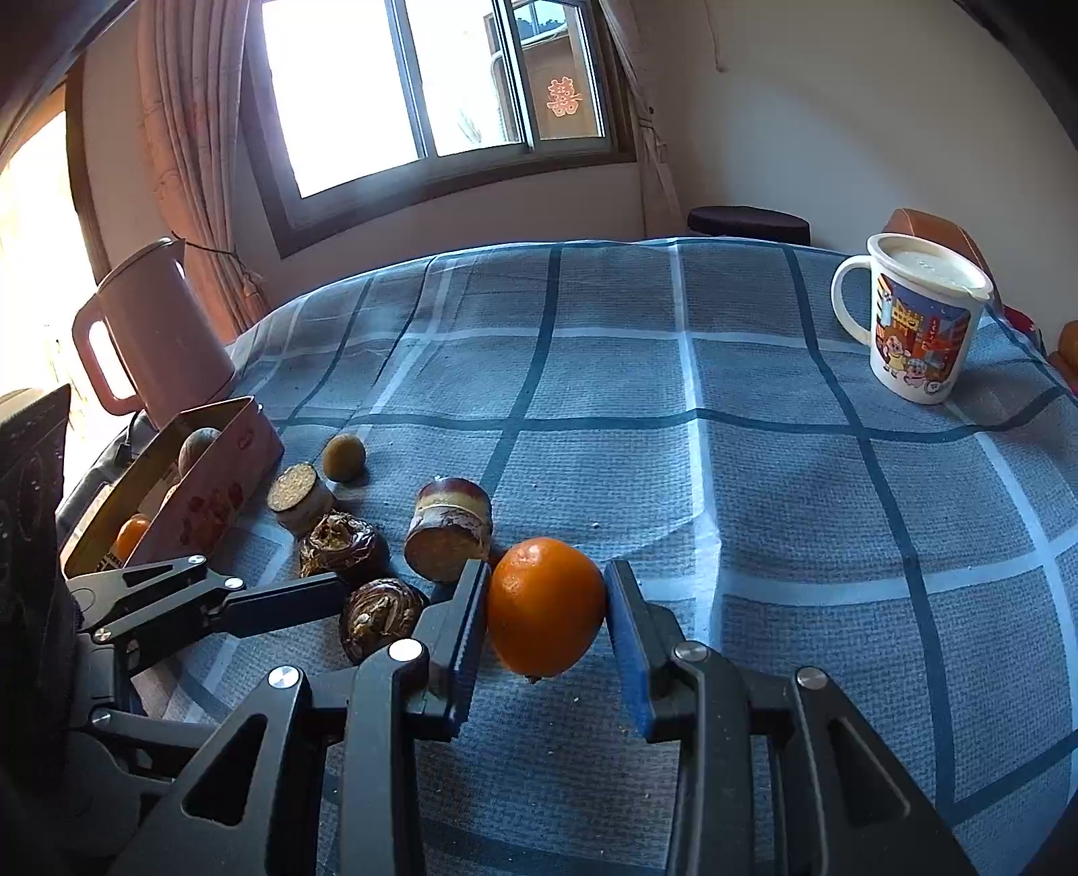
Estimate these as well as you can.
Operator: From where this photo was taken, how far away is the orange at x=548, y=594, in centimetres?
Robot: 10.3 cm
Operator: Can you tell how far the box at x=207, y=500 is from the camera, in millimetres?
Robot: 199 mm
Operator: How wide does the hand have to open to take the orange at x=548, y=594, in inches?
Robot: 1.3 in
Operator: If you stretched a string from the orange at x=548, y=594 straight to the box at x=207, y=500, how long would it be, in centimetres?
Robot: 23.6 cm
